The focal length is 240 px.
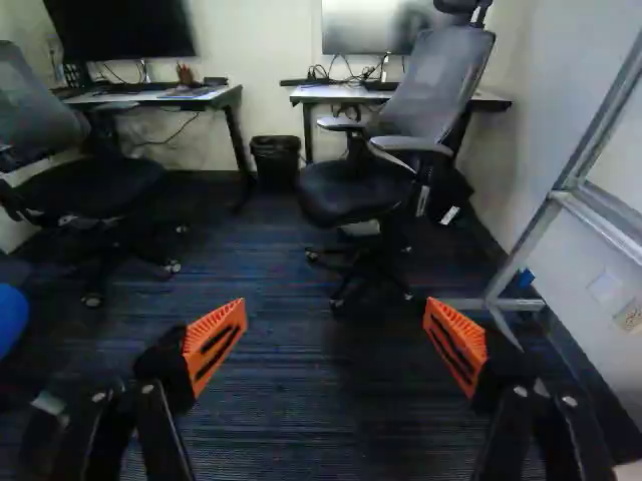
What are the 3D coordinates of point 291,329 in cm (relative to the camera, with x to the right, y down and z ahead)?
(-17.3, 35.7, 108.6)

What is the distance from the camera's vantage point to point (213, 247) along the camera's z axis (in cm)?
151.1

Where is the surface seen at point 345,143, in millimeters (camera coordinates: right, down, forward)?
(132, -878, 1952)

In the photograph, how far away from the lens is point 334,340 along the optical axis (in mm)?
1045

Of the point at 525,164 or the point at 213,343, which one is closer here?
the point at 213,343

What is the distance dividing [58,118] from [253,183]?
1228mm

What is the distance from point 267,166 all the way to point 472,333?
196.9cm

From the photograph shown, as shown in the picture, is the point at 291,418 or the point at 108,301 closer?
the point at 291,418

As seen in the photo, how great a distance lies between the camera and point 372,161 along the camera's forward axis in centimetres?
112.1

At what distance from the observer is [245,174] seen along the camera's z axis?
1990mm

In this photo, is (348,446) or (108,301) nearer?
(348,446)

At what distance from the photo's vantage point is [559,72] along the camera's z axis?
3.266 ft

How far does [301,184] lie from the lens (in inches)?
39.37

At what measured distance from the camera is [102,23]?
4.286 feet

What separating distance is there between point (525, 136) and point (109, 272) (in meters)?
2.347

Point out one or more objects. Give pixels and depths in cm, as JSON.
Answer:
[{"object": "chair", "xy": [436, 80], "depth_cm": 80.2}]

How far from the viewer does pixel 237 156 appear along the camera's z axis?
186.4 centimetres

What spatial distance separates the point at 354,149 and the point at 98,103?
1398 millimetres
